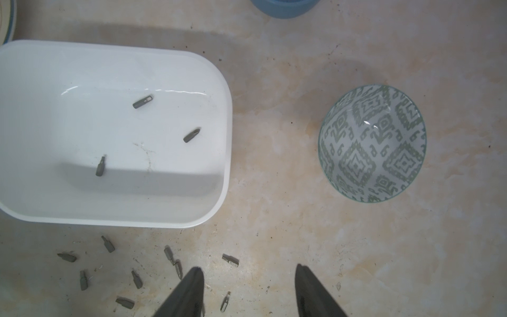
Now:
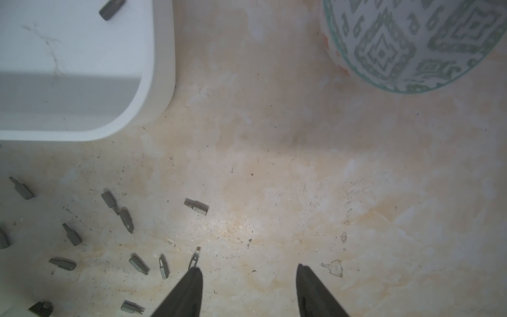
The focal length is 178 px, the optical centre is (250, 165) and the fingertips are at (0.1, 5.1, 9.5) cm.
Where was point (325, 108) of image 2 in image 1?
[321, 194]
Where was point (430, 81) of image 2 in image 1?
[382, 194]
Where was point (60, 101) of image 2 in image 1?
[148, 187]
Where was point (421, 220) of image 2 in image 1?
[394, 274]
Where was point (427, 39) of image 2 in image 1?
[381, 162]
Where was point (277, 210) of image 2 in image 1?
[289, 264]
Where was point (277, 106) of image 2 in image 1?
[289, 192]
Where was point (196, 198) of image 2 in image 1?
[230, 253]
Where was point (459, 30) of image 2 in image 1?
[397, 162]
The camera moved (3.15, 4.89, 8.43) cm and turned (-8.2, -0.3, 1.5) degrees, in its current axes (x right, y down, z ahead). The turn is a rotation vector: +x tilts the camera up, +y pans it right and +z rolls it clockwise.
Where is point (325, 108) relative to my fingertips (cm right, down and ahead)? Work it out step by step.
Match in image 1: (321, 194)
Lens distortion: small, but non-square pixels can throw off triangulation
Depth by eye ~ 16.5 cm
Right of the camera ~ 7.0 cm
Down from the camera ~ -4.9 cm
Offset = (right, down, depth) - fingertips = (7.0, -4.9, 16.5) - (0.1, 5.1, 9.5) = (6.9, -10.0, 7.0) cm
Between the fingers? no
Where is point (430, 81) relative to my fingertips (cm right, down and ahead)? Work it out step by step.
Match in image 1: (382, 194)
Lens distortion: small, but non-square pixels can throw off triangulation
Depth by eye ~ 11.6 cm
Right of the camera ~ 11.8 cm
Down from the camera ~ -5.1 cm
Offset = (right, down, depth) - fingertips = (11.8, -5.1, 11.6) - (0.1, 5.1, 9.5) = (11.7, -10.2, 2.1) cm
Between the fingers? no
